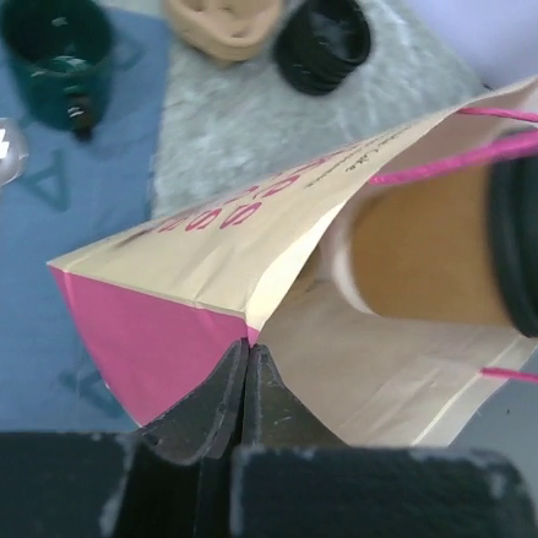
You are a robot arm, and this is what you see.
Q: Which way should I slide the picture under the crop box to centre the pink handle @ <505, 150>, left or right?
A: left
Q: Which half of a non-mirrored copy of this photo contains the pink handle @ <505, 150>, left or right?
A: right
